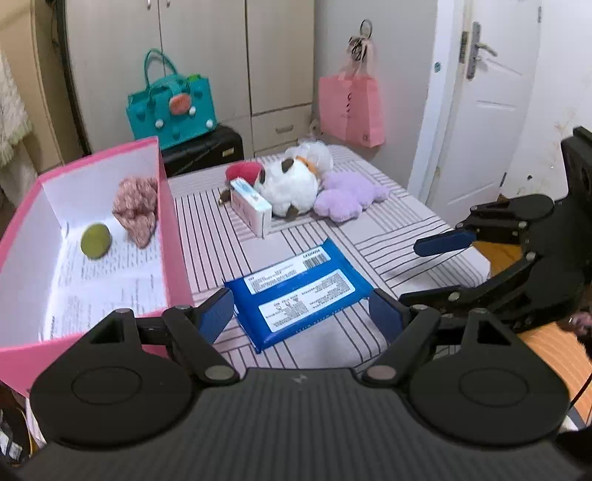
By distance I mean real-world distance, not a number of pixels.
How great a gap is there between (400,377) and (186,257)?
11.83 inches

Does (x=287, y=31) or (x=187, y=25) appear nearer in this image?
(x=187, y=25)

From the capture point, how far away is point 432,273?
297 millimetres

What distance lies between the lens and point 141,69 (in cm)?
75.8

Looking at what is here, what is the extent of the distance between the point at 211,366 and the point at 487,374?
0.071 metres

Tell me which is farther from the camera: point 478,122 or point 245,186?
point 478,122

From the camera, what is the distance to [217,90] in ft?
3.262

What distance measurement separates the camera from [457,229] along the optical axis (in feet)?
0.689

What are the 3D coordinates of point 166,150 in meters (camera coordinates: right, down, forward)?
(-0.449, -0.267, 0.842)

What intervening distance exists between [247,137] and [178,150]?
1.413 ft

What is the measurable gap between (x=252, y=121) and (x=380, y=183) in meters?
0.905

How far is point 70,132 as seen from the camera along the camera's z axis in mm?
854

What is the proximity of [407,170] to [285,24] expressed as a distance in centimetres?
81.7

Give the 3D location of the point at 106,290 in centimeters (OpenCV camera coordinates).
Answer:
(-22.3, 7.2, 25.8)

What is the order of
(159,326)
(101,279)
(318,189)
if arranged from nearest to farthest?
(159,326) → (101,279) → (318,189)

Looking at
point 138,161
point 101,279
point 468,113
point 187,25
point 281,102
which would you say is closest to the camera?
point 101,279

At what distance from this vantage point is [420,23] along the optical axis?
2.075 ft

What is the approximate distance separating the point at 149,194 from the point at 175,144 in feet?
2.137

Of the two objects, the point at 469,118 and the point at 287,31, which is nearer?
the point at 469,118

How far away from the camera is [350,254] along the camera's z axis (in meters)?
0.323

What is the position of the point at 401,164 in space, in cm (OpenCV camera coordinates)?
(38.7, -24.0, 96.6)

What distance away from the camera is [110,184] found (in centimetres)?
32.3

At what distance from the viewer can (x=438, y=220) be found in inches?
14.84
